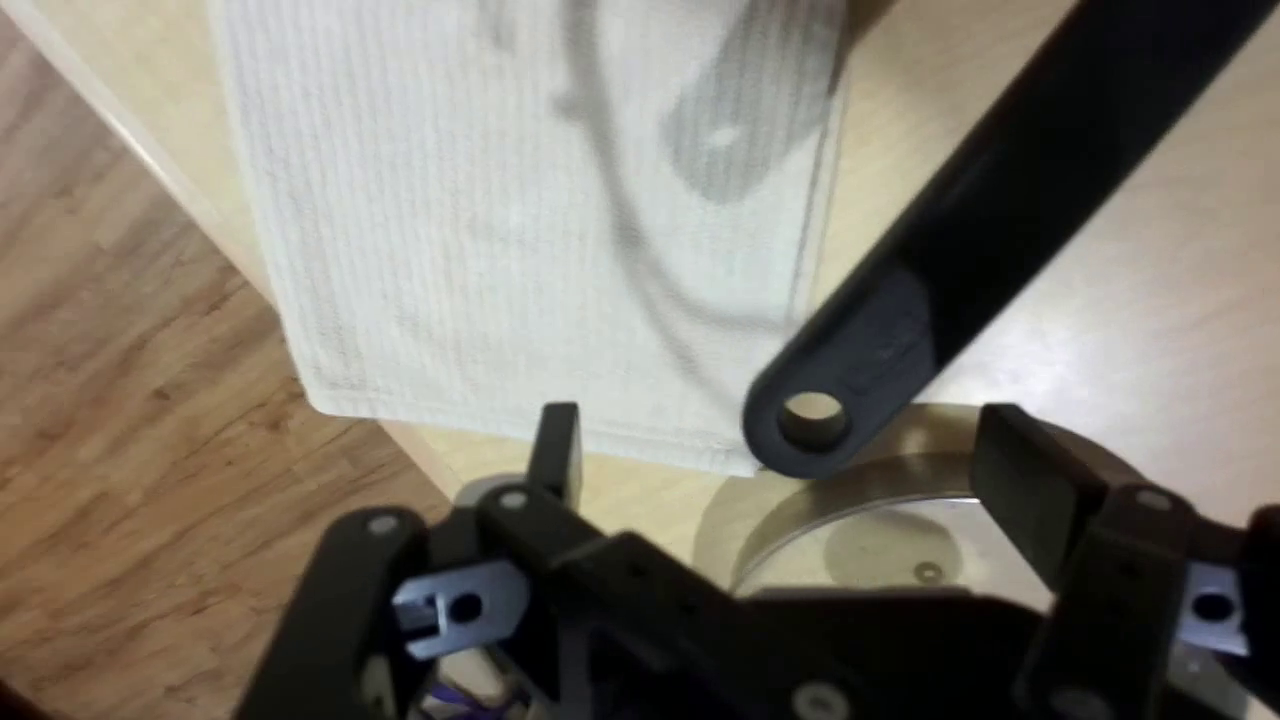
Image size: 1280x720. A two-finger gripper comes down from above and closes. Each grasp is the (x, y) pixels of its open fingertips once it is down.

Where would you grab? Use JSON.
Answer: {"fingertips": [[791, 457], [841, 529]]}

